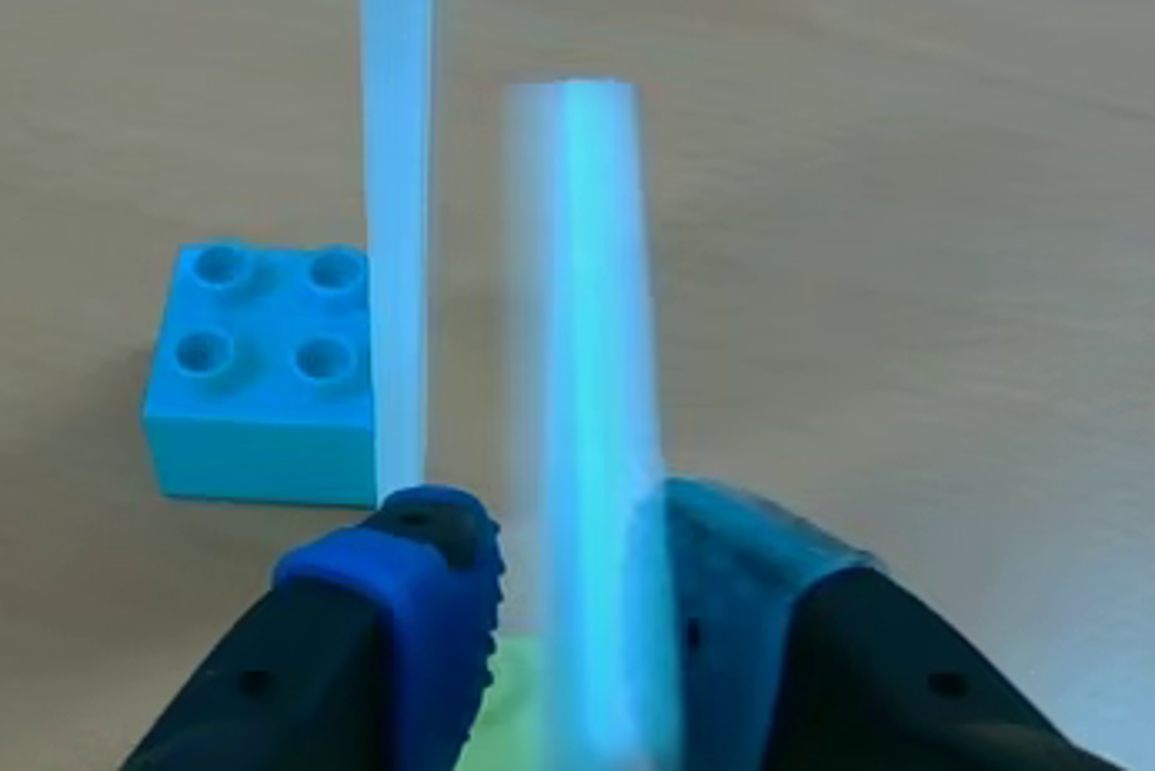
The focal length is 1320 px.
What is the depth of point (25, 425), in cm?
19.2
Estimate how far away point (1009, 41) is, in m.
0.249
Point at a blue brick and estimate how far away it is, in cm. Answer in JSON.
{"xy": [258, 405], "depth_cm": 16.9}
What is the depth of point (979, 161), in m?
0.229
